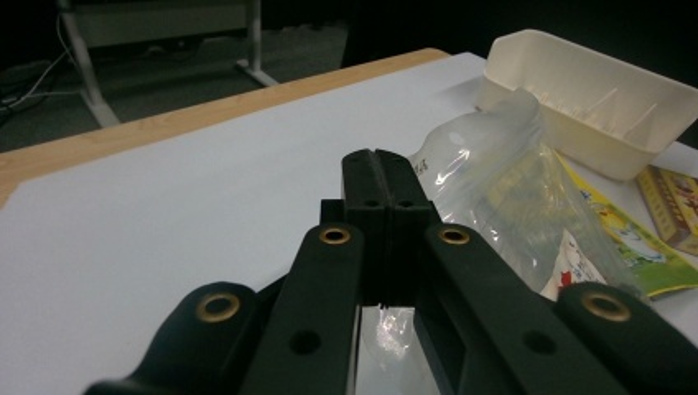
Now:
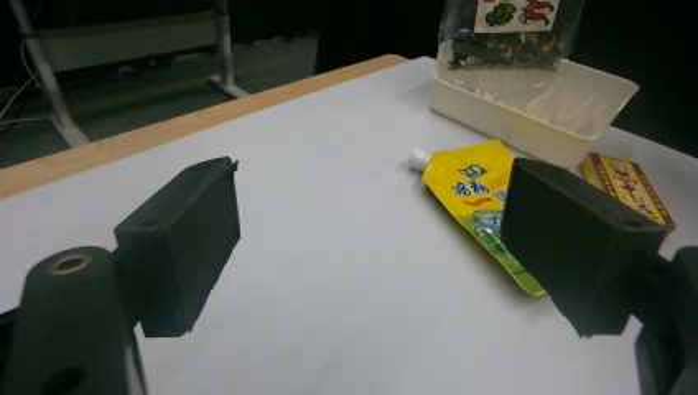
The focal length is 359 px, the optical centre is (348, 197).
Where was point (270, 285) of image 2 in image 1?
hidden
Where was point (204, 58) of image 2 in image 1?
[233, 42]
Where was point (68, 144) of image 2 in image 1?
[96, 119]
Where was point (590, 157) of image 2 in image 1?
[648, 170]
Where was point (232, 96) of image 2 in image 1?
[260, 82]
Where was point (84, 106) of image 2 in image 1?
[114, 83]
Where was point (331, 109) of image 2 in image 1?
[375, 102]
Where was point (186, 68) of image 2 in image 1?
[214, 51]
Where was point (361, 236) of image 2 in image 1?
hidden
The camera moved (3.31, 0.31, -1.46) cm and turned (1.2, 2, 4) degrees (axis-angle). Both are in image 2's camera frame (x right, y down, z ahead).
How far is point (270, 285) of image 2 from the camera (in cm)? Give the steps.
Same point in image 1: hidden, so can't triangulate
Depth ≈ 26.5 cm
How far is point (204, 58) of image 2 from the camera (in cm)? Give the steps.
Same point in image 1: (233, 42)
Lens distortion: small
Corrected for the turn = (233, 42) rotated by (-1.2, -2, -4) degrees = (210, 58)
Disparity in x = 210 - 204 = 6 px, too small to triangulate
Depth ≈ 224.1 cm
